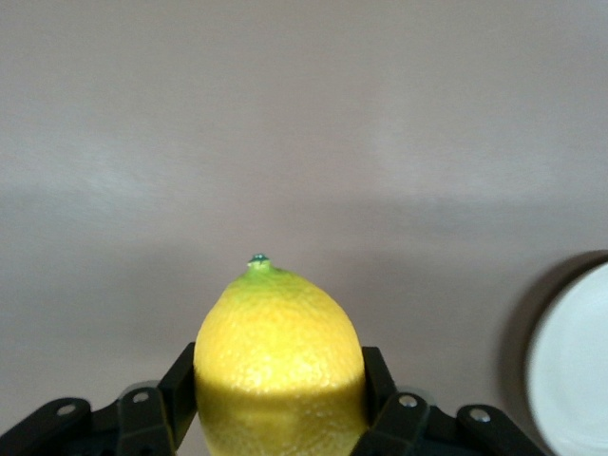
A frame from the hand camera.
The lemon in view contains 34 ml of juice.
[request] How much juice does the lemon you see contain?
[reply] The lemon contains 34 ml of juice.
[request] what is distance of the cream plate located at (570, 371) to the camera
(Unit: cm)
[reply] 30.2
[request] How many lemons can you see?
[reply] I can see one lemon.
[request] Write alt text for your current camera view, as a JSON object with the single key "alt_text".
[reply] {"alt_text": "A yellow lemon with a greenish tip between two black gripper fingers, with part of a round white object at the right edge, against a plain grey surface."}
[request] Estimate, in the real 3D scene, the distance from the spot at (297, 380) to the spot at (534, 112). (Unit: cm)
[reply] 29.6
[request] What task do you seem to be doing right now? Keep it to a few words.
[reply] Picking up or moving a lemon
